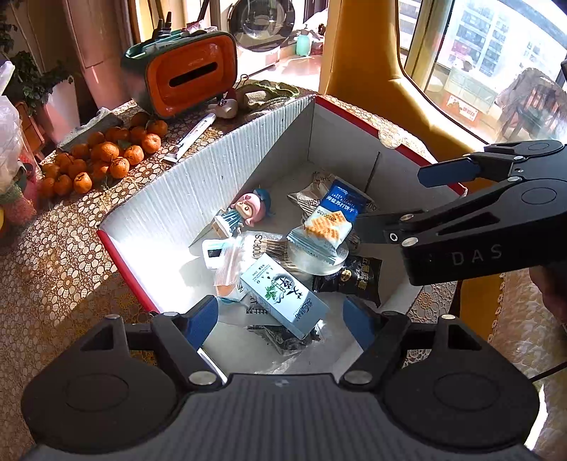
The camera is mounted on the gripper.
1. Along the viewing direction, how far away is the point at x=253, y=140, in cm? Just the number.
26.3
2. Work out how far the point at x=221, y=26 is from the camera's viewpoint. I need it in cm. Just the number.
113.2
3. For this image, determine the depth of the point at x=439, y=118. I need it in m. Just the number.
0.539
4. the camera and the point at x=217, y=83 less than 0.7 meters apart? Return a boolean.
True
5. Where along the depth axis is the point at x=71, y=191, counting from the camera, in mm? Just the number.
338
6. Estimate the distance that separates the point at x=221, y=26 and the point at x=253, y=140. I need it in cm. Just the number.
142.8
